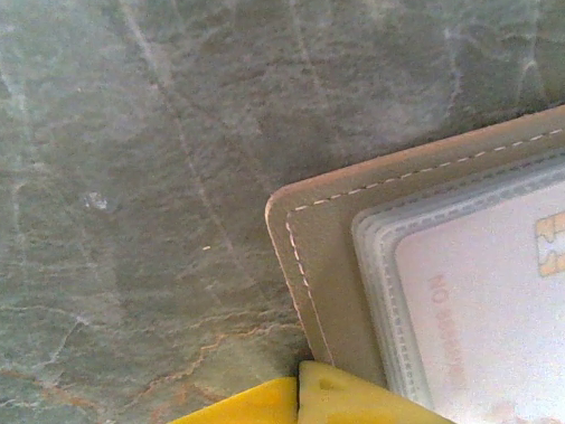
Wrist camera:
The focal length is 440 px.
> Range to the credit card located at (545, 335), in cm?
Estimated at 8.1 cm.
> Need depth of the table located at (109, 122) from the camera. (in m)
Looks like 0.068 m.
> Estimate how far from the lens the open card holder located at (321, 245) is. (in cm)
About 7.8 cm.
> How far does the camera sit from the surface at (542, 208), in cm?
Roughly 7.3 cm.
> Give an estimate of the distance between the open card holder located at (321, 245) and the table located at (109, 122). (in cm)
approx 4.0 cm
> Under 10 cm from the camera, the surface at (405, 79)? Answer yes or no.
Yes
